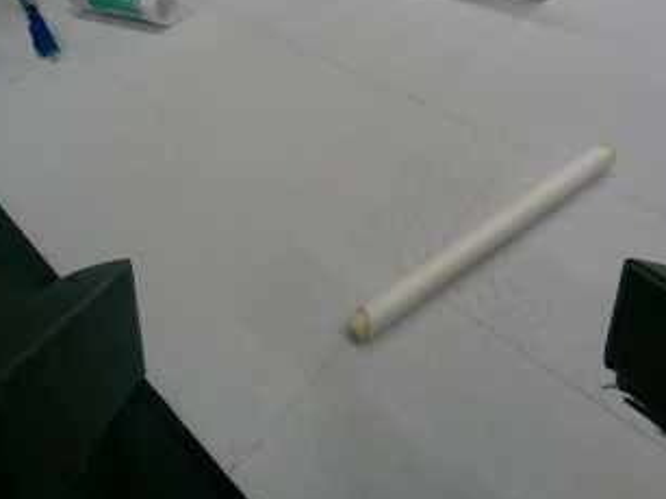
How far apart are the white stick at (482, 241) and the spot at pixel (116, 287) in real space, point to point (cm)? Roughly 16.3 centimeters.
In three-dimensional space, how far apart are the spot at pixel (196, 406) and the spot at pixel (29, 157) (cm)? Roughly 20.5 centimeters in a straight line.
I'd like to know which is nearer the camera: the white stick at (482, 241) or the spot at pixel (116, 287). The spot at pixel (116, 287) is in front.
